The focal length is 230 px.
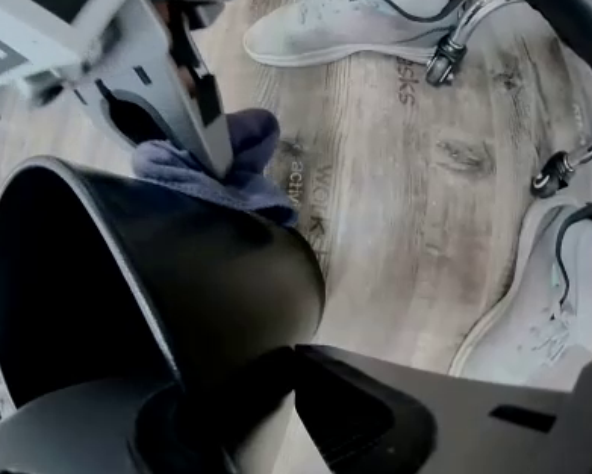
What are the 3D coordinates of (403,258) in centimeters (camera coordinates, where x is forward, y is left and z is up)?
(27.0, -13.2, -2.6)

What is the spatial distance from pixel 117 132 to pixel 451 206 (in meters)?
0.343

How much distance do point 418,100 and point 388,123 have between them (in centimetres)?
5.6

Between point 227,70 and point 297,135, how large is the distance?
176 mm

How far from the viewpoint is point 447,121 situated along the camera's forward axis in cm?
25.5

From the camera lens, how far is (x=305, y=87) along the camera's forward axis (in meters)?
0.290

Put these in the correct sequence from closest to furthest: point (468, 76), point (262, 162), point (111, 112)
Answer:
point (111, 112) < point (262, 162) < point (468, 76)

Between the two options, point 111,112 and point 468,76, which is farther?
point 468,76

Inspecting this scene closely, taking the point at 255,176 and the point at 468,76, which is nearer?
the point at 255,176

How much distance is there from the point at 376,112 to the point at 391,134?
0.115 feet

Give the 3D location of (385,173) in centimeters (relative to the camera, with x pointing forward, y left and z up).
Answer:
(27.2, -11.2, 7.9)

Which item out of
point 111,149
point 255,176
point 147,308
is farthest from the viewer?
point 111,149

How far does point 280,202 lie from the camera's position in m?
0.178

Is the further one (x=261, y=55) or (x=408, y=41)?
(x=261, y=55)

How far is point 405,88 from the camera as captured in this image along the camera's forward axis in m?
0.264

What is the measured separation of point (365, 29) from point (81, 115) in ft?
2.112

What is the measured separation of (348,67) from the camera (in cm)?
27.7

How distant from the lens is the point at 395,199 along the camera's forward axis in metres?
0.271

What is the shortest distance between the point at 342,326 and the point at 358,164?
20.7 cm

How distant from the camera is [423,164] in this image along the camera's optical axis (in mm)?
263

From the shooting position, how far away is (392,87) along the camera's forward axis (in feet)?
0.875

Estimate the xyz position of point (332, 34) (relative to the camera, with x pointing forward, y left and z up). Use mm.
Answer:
(238, -52, 262)

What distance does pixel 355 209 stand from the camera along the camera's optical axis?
0.280 meters
